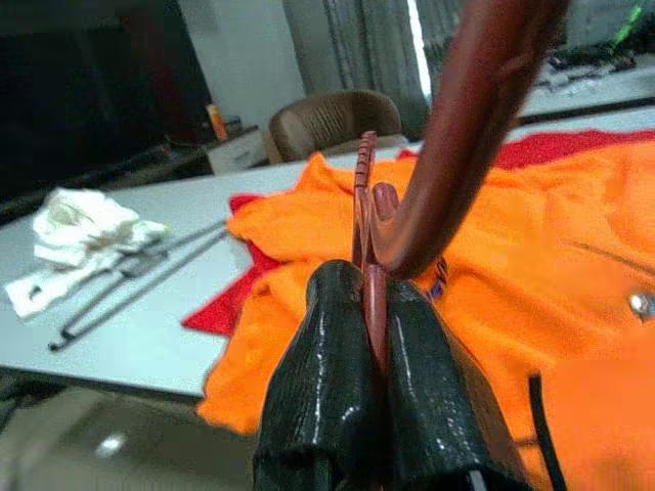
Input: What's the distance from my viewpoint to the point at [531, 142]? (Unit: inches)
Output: approx. 25.1 in
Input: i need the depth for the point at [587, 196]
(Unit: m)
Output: approx. 0.294 m
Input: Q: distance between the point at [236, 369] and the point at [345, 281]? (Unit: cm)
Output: approx. 25.3 cm
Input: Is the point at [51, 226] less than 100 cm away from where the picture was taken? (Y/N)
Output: Y
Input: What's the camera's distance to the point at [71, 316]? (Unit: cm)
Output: approx. 53.4 cm
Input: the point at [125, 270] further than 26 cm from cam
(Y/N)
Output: Y
